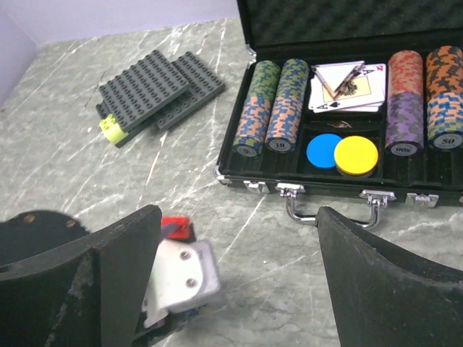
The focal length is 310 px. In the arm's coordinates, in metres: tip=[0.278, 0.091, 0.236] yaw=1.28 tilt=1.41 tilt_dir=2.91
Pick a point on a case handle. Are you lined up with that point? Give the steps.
Case handle: pixel (378, 198)
Going straight down, the gripper lands at: (313, 292)
Gap right in the picture ≈ 0.082 m
Gap up in the picture ≈ 0.083 m
Picture right, in the arm's axes = (cos(yaw), sin(yaw)) = (cos(1.28), sin(1.28)) = (0.287, 0.958)
Picture up, in the arm's axes = (-sin(yaw), cos(yaw)) = (-0.958, 0.287)
Move = gap right · picture right + gap up · picture up = 0.082 · (0.287, 0.958) + 0.083 · (-0.958, 0.287) = (-0.056, 0.102) m
Goal = tip + move = (0.278, 0.091) + (-0.056, 0.102) = (0.222, 0.193) m
Distance to move = √((-0.056)² + 0.102²) = 0.116 m
Lined up (within 0.02 m)? 0.116 ≥ 0.02, so no
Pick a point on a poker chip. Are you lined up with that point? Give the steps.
Poker chip: pixel (281, 140)
Going straight down, the gripper lands at: (313, 292)
Gap right in the picture ≈ -0.017 m
Gap up in the picture ≈ 0.175 m
Picture right, in the arm's axes = (cos(yaw), sin(yaw)) = (cos(1.28), sin(1.28)) = (0.287, 0.958)
Picture up, in the arm's axes = (-sin(yaw), cos(yaw)) = (-0.958, 0.287)
Move = gap right · picture right + gap up · picture up = -0.017 · (0.287, 0.958) + 0.175 · (-0.958, 0.287) = (-0.173, 0.034) m
Goal = tip + move = (0.278, 0.091) + (-0.173, 0.034) = (0.105, 0.125) m
Distance to move = √((-0.173)² + 0.034²) = 0.176 m
Lined up (within 0.02 m)? 0.176 ≥ 0.02, so no
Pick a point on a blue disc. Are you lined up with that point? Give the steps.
Blue disc: pixel (321, 146)
Going straight down, the gripper lands at: (313, 292)
Gap right in the picture ≈ 0.030 m
Gap up in the picture ≈ 0.173 m
Picture right, in the arm's axes = (cos(yaw), sin(yaw)) = (cos(1.28), sin(1.28)) = (0.287, 0.958)
Picture up, in the arm's axes = (-sin(yaw), cos(yaw)) = (-0.958, 0.287)
Move = gap right · picture right + gap up · picture up = 0.030 · (0.287, 0.958) + 0.173 · (-0.958, 0.287) = (-0.157, 0.078) m
Goal = tip + move = (0.278, 0.091) + (-0.157, 0.078) = (0.121, 0.169) m
Distance to move = √((-0.157)² + 0.078²) = 0.175 m
Lined up (within 0.02 m)? 0.175 ≥ 0.02, so no
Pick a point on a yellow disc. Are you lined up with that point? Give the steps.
Yellow disc: pixel (355, 155)
Going straight down, the gripper lands at: (313, 292)
Gap right in the picture ≈ 0.068 m
Gap up in the picture ≈ 0.148 m
Picture right, in the arm's axes = (cos(yaw), sin(yaw)) = (cos(1.28), sin(1.28)) = (0.287, 0.958)
Picture up, in the arm's axes = (-sin(yaw), cos(yaw)) = (-0.958, 0.287)
Move = gap right · picture right + gap up · picture up = 0.068 · (0.287, 0.958) + 0.148 · (-0.958, 0.287) = (-0.122, 0.108) m
Goal = tip + move = (0.278, 0.091) + (-0.122, 0.108) = (0.156, 0.199) m
Distance to move = √((-0.122)² + 0.108²) = 0.163 m
Lined up (within 0.02 m)? 0.163 ≥ 0.02, so no
